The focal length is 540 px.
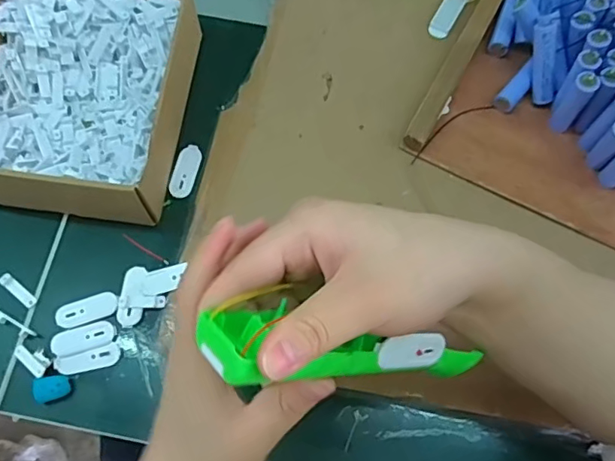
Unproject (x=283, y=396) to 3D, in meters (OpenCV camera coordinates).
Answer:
(-0.011, 0.078, 0.245)

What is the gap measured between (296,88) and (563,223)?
0.264m

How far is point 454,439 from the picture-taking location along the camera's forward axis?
40.3 cm

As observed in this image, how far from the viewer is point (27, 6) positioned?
47.7cm

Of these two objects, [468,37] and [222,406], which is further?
[468,37]

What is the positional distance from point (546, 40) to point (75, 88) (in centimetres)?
41.2

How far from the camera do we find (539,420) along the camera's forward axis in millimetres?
402

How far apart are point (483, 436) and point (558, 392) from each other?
0.104 metres

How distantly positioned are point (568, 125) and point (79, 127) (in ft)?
1.409

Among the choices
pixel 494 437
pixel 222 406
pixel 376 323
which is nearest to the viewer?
pixel 376 323

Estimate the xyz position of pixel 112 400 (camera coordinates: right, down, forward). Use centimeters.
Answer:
(-15.2, 13.3, 40.6)

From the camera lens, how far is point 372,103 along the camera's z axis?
501 millimetres

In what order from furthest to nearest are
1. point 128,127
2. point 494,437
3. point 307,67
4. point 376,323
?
point 307,67 > point 128,127 > point 494,437 > point 376,323

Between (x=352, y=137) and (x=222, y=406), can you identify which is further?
(x=352, y=137)

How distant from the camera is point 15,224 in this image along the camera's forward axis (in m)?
0.457

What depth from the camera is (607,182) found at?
1.516 ft

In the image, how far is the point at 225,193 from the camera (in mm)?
469

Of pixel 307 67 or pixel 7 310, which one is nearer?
pixel 7 310

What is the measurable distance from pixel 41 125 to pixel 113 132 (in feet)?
0.201

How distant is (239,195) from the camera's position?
469mm

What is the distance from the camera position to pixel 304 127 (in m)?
0.493

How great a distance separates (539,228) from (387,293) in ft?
0.936

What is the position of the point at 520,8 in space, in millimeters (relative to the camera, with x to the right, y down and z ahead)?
(187, -194, 488)
